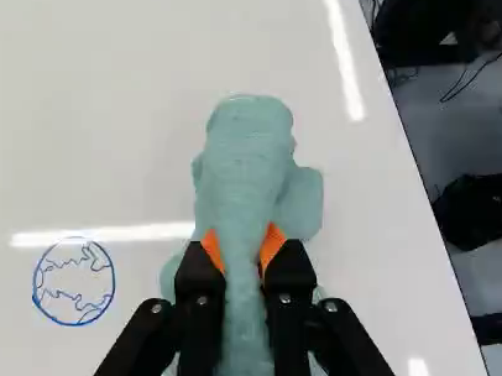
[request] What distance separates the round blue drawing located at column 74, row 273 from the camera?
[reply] 29.4cm.
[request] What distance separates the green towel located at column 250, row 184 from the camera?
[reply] 15.7cm.
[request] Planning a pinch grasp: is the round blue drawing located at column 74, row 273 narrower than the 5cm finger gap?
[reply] No.
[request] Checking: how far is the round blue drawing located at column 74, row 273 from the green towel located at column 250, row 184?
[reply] 23.8cm.
